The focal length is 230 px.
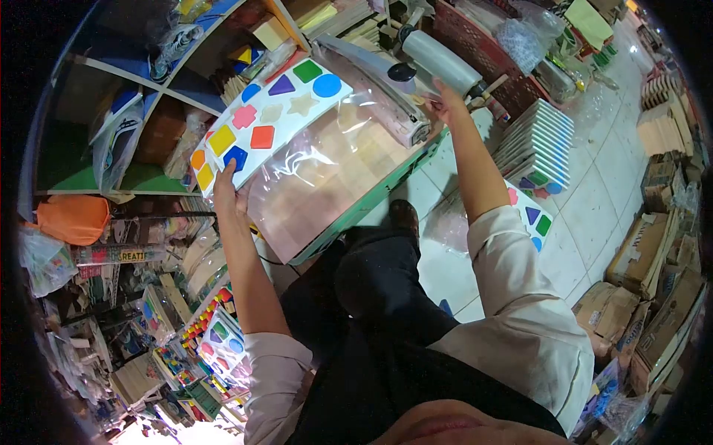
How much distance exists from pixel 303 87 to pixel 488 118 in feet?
2.447

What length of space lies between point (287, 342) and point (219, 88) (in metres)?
0.749

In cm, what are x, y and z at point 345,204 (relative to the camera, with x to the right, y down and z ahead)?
(-5.2, -5.3, 57.2)

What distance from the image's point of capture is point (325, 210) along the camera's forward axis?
0.589 meters

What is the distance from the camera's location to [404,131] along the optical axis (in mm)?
475

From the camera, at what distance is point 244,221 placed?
0.361 m

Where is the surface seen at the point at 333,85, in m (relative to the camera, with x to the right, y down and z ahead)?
(-0.065, -0.272, 0.381)

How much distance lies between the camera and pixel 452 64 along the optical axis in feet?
1.879

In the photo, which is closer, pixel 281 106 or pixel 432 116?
pixel 281 106

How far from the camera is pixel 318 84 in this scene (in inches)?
14.98

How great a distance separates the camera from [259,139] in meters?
0.372

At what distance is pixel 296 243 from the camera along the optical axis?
0.602m

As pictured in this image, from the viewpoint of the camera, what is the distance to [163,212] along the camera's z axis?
0.705 meters

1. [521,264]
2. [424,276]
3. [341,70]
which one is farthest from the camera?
[424,276]

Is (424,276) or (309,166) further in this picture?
(424,276)

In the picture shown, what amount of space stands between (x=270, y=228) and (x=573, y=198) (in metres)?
1.232

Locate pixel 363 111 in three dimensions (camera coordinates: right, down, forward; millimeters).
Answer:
(-7, -295, 541)

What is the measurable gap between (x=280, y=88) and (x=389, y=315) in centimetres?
48.5

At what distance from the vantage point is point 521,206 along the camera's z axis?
22.65 inches

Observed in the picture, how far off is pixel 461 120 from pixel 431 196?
1.571 feet

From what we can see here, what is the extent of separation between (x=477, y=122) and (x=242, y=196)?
0.863m

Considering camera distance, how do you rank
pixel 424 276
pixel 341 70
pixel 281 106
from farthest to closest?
pixel 424 276, pixel 341 70, pixel 281 106
